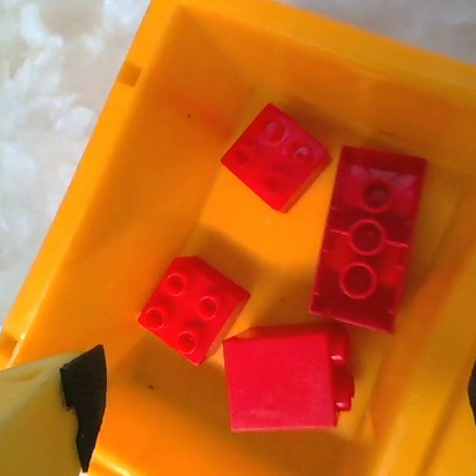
Is the red lego @ (x=276, y=156) left or right of the gripper, and by how much (m)? Format: JSON Count left as positive.
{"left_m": 0.003}
please estimate depth for the red lego @ (x=276, y=156)
Use m. Format: JSON
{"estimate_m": 0.181}
How big a vertical shift, in the gripper frame, aims the gripper at the red lego @ (x=276, y=156) (m)? Format: JSON Use signs: + is down.
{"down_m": -0.009}
